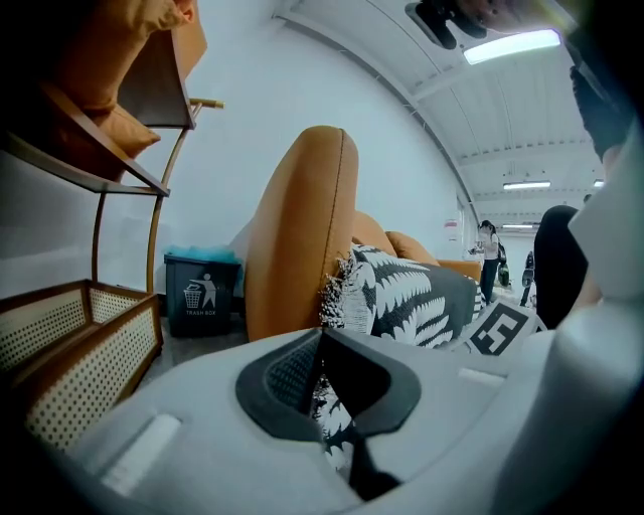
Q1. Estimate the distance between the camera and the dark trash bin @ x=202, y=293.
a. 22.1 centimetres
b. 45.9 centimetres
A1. b

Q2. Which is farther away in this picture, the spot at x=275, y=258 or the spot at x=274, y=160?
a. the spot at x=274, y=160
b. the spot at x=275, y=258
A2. a

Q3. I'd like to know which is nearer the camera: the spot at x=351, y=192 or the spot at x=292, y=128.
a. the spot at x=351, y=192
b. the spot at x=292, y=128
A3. a

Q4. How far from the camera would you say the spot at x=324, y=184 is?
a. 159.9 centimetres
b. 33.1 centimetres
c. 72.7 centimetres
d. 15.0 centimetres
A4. d

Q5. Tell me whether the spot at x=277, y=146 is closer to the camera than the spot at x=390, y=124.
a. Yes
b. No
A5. a

